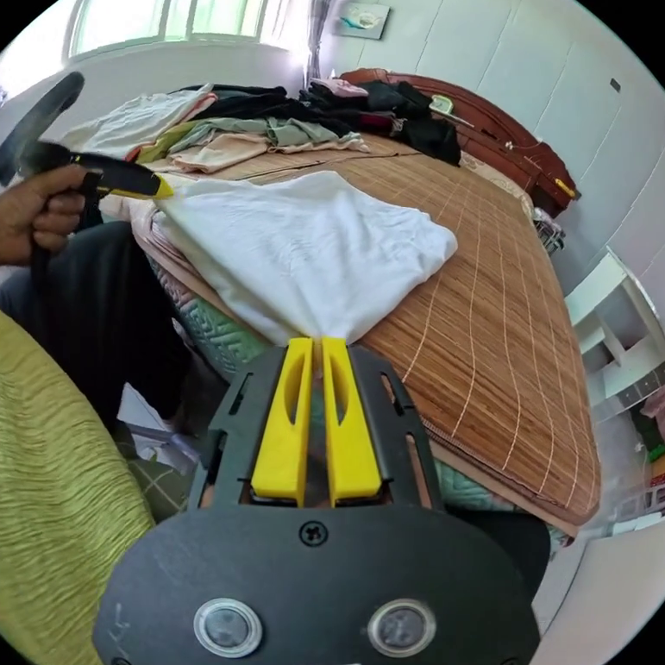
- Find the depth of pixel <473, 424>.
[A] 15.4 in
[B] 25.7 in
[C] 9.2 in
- C
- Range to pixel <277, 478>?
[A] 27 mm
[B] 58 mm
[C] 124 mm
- B
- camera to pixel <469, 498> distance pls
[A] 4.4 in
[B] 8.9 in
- B
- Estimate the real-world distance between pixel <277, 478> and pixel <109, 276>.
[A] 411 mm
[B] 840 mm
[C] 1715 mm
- A
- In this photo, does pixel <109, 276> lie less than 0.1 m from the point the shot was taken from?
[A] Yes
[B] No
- B
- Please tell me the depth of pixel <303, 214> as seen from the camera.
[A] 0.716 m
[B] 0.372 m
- B
